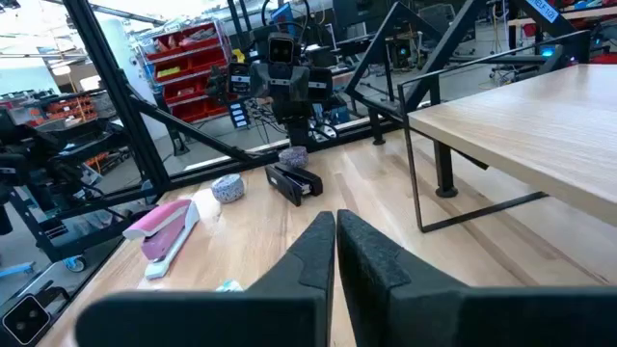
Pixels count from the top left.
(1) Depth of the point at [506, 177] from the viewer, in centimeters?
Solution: That's 43 cm.
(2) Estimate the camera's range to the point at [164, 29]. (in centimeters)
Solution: Maybe 452 cm.
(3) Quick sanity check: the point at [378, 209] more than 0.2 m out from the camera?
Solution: Yes.
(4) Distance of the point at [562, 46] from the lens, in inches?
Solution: 13 in or so.
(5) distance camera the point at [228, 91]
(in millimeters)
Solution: It's 571 mm away.
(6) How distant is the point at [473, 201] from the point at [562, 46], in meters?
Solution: Just about 0.20 m.
